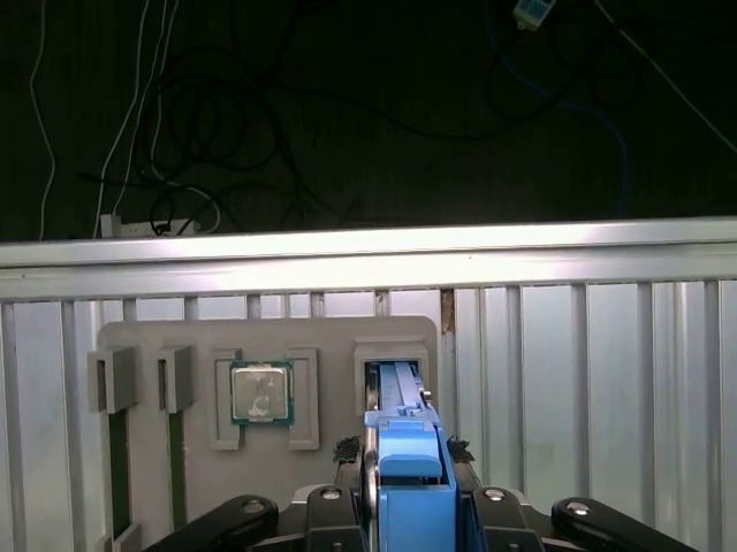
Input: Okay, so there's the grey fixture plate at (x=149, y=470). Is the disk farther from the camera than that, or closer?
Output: closer
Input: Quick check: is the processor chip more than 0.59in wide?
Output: yep
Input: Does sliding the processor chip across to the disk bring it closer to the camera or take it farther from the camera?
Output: closer
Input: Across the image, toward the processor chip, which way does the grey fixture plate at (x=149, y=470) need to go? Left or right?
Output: right
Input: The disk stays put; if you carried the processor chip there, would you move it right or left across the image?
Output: right
